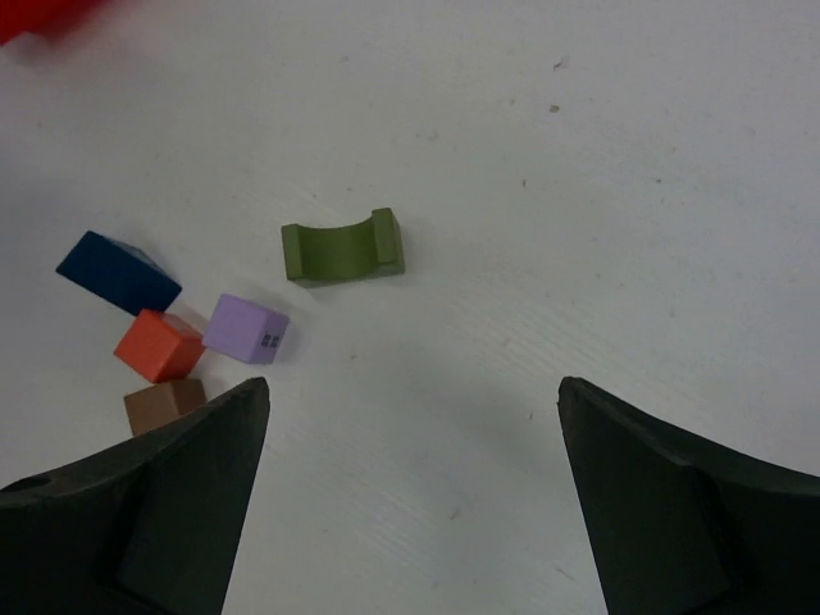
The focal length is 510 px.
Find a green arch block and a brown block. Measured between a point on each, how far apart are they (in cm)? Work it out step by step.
Green arch block: at (360, 250), depth ≈ 27.5 cm
Brown block: at (158, 404), depth ≈ 25.8 cm
Offset across the image ≈ 13.1 cm
Depth offset = 27.5 − 25.8 = 1.7 cm
Distance = √(offset across the image² + depth offset²) = √(13.1² + 1.7²) = 13.2 cm
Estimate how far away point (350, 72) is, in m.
0.291
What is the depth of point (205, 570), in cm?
10.3
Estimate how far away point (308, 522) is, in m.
0.272
